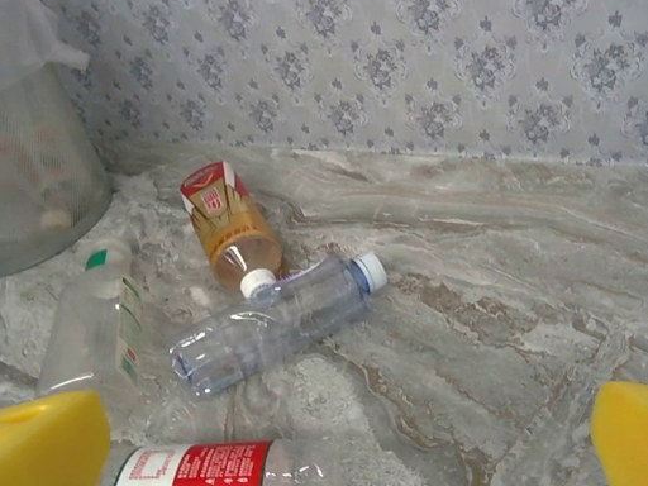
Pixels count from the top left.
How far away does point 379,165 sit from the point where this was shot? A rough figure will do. 59 cm
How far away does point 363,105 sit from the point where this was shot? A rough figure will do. 59 cm
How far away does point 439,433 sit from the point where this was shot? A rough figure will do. 34 cm
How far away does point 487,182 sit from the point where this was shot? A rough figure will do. 52 cm
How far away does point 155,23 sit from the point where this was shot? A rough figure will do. 62 cm
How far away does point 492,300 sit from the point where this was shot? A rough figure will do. 41 cm
